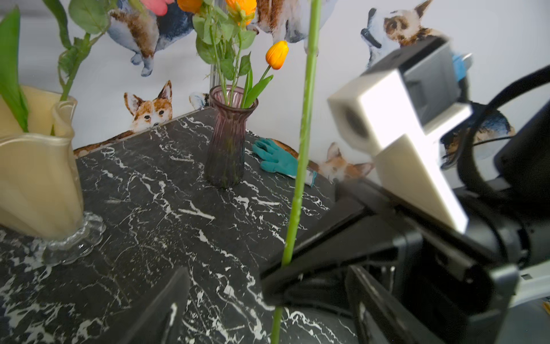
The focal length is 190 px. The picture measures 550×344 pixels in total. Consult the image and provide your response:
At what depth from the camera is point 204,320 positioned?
0.994ft

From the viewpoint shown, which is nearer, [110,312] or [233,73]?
[110,312]

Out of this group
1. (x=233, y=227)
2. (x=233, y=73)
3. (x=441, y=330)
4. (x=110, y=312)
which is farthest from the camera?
(x=233, y=227)

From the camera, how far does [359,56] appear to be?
511mm

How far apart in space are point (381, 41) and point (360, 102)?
54.0cm

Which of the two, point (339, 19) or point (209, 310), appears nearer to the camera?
point (209, 310)

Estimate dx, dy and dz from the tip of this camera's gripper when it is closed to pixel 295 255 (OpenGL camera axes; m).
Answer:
(0.017, -0.003, -0.030)

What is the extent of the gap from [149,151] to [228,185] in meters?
0.231

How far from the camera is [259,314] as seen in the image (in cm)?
32.6

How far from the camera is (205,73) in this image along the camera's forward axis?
68.9cm

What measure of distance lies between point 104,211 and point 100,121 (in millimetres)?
228

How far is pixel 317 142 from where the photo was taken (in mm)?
665

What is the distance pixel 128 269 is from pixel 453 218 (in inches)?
16.60

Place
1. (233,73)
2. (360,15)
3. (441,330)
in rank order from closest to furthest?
(441,330) → (233,73) → (360,15)

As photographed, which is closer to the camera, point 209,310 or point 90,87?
point 209,310

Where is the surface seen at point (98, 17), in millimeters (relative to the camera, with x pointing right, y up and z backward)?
(-179, 148, -201)

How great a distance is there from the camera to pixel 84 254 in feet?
1.043

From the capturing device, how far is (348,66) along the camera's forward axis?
0.534 metres

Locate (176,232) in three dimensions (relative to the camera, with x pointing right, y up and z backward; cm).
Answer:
(-18.5, -12.0, -38.5)

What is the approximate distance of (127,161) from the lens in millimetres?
472

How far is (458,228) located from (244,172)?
0.485m

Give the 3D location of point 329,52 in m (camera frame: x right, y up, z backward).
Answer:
(0.171, 0.307, -0.545)

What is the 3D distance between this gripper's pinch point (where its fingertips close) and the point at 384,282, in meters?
0.066

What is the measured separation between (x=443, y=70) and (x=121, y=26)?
57.8cm

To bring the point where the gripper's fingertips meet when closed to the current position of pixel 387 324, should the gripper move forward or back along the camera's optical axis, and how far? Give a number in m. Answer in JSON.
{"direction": "back", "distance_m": 0.024}

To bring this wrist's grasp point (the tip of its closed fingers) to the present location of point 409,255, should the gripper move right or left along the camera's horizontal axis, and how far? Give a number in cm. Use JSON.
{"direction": "right", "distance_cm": 7.4}

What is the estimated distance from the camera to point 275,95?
0.692 metres
